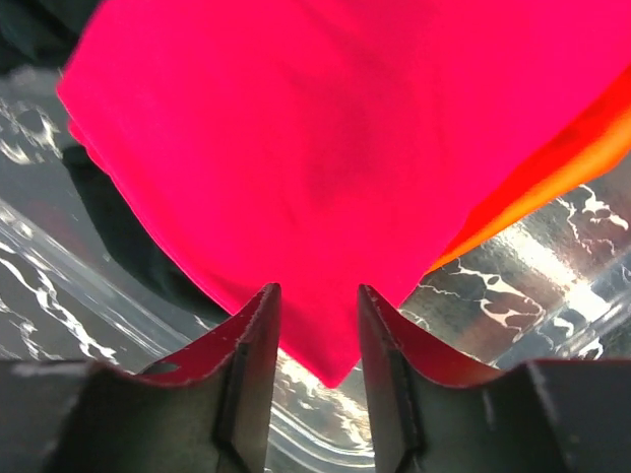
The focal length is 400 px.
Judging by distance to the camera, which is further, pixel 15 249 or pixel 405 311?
pixel 15 249

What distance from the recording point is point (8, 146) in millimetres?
296

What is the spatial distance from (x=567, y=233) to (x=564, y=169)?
73mm

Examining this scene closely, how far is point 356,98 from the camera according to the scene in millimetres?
177

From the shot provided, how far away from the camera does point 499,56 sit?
0.528ft

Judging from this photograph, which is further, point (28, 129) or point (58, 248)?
point (58, 248)

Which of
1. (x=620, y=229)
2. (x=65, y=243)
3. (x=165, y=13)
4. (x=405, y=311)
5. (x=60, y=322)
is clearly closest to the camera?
(x=165, y=13)

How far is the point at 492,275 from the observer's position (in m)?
0.24

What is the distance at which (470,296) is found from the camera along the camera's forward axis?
245 mm

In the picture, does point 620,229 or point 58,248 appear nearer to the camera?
point 620,229

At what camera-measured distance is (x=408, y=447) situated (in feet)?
0.22

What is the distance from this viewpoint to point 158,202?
0.20m

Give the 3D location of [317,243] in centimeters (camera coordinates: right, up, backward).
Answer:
(0.1, -0.3, -19.3)

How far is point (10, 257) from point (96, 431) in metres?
0.38

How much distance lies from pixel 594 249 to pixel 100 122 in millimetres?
270

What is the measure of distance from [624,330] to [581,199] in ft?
0.28

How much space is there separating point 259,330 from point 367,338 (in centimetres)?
3.8

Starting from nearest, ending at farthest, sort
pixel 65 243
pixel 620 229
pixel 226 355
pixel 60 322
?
pixel 226 355, pixel 620 229, pixel 65 243, pixel 60 322

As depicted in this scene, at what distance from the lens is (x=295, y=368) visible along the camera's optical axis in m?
0.30

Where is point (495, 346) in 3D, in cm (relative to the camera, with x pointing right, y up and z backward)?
(11.6, -7.1, -25.2)

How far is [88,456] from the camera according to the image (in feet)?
0.12

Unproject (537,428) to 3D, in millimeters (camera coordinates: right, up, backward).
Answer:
(19, -17, -33)

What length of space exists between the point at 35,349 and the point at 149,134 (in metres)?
0.29
